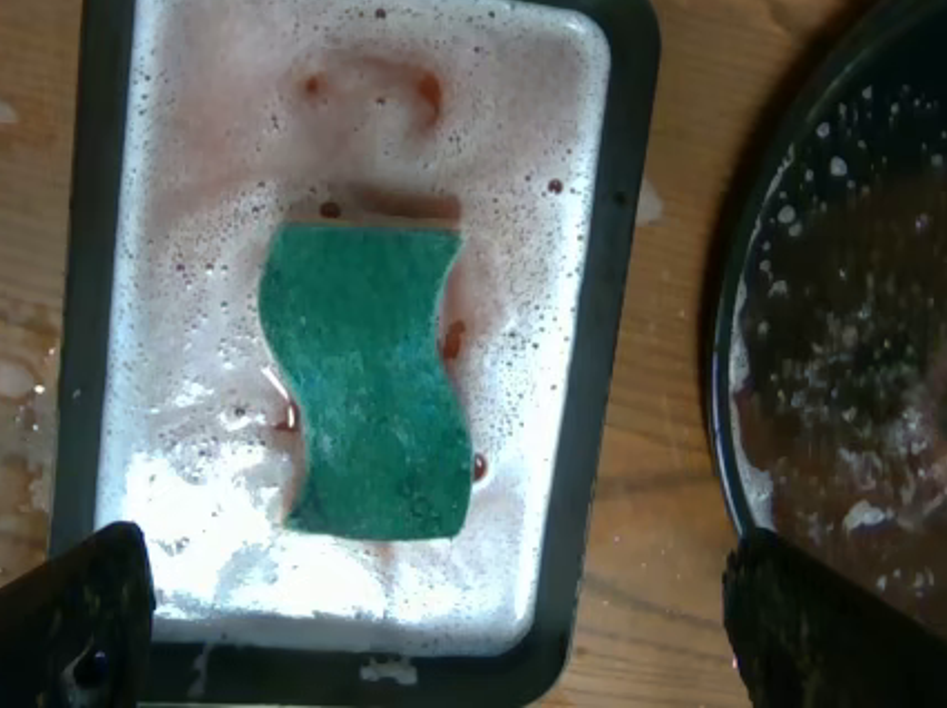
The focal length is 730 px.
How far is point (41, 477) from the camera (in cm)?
27.4
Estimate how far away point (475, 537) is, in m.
0.290
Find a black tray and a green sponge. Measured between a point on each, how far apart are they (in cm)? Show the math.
Black tray: at (252, 675), depth ≈ 27.2 cm
Green sponge: at (353, 277), depth ≈ 25.1 cm
Offset in the image plane ≈ 15.5 cm
Depth offset = 27.2 − 25.1 = 2.1 cm
Distance = √(offset in the image plane² + depth offset²) = √(15.5² + 2.1²) = 15.6 cm
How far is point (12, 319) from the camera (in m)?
0.265
